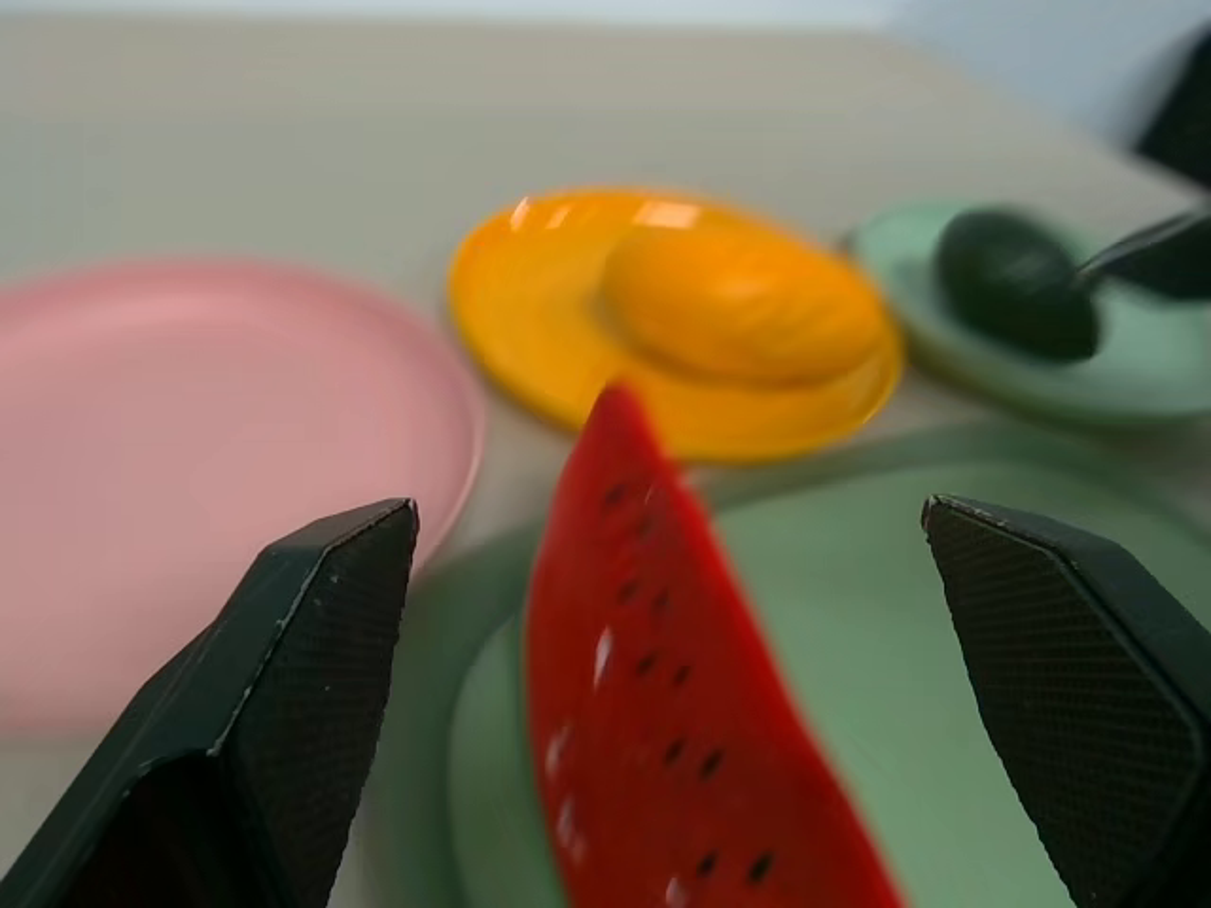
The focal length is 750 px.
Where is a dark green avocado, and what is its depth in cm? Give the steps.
Position in the image: (1007, 279)
Opposite edges: (939, 243), (1098, 323)
Size in the image = sqrt((1098 - 939)^2 + (323 - 243)^2) = 178 px
Real size ≈ 8.0 cm
Distance = focal length * real size / size in the image = 750 * 8.0 / 178 = 33.7 cm
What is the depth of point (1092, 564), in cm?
7.3
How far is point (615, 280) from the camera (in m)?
0.306
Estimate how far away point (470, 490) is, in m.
0.236
